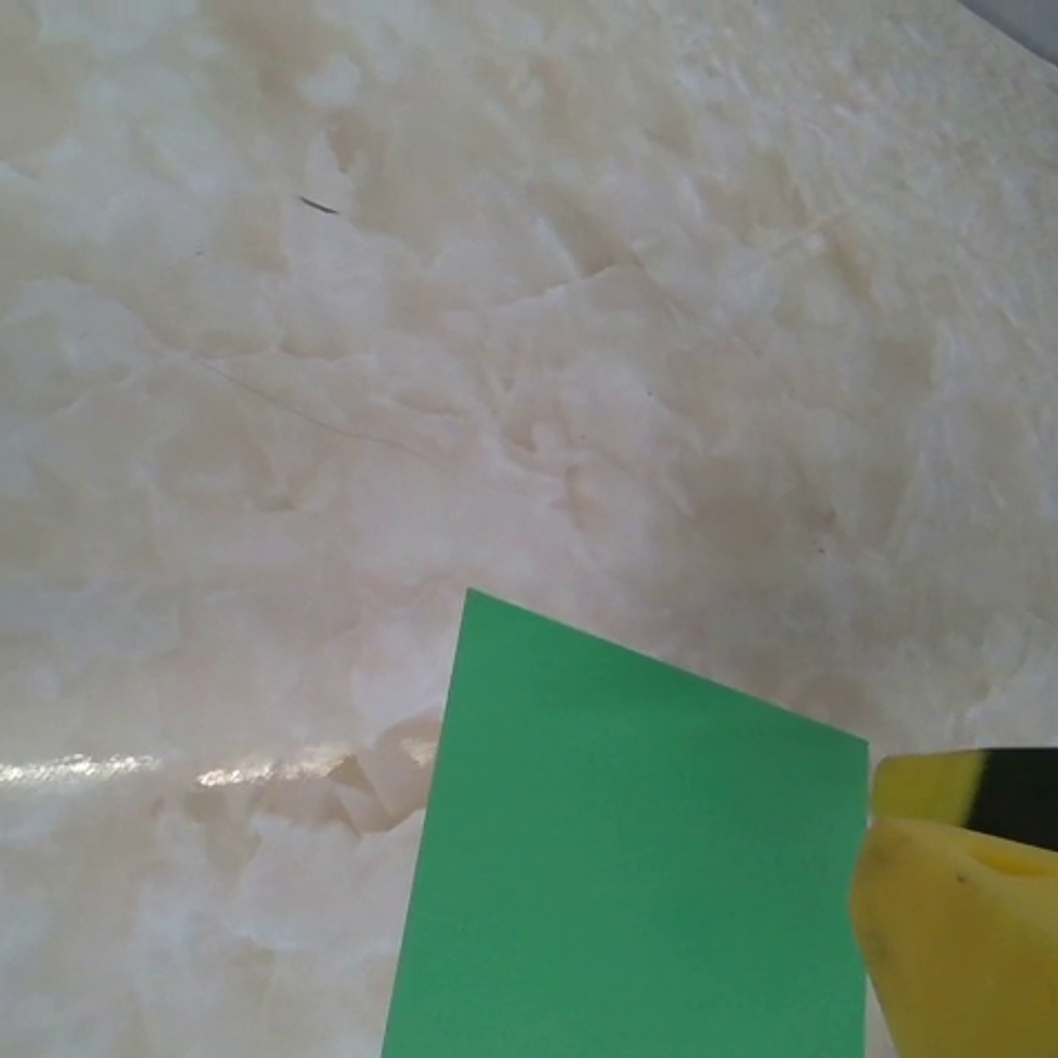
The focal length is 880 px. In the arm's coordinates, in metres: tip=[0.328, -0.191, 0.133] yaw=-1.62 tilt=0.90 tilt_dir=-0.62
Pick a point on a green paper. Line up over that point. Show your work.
Green paper: at (642, 832)
Going straight down, the gripper lands at: (110, 815)
Offset right in the picture ≈ 0.158 m
Offset up in the picture ≈ -0.007 m
Picture right, in the arm's axes = (cos(yaw), sin(yaw)) = (cos(-1.62), sin(-1.62)) = (-0.049, -0.999)
Picture up, in the arm's axes = (-sin(yaw), cos(yaw)) = (0.999, -0.049)
Move = offset right × picture right + offset up × picture up = 0.158 × (-0.049, -0.999) + (-0.007) × (0.999, -0.049) = (-0.015, -0.157) m
New position = tip + move = (0.328, -0.191) + (-0.015, -0.157) = (0.313, -0.348) m
Distance to move = √((-0.015)² + (-0.157)²) = 0.158 m
Lined up before the move (within 0.02 m)? 0.158 ≥ 0.02, so no
